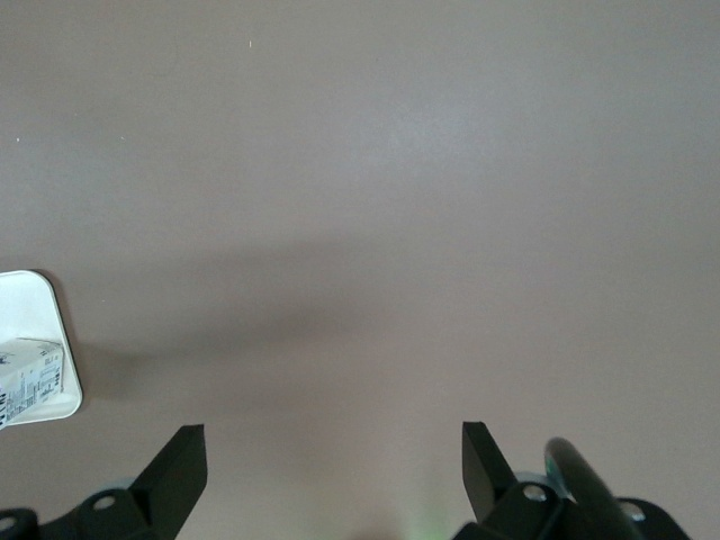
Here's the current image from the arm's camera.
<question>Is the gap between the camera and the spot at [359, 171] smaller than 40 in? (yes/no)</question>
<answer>yes</answer>
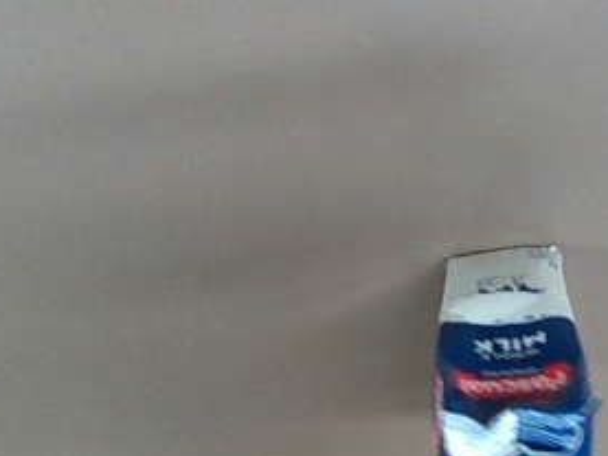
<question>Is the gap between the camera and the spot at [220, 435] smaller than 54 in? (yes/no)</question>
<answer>yes</answer>
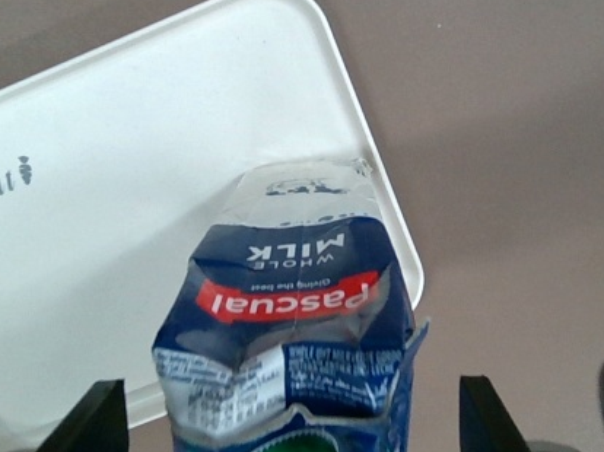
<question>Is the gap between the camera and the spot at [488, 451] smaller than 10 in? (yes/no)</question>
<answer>yes</answer>
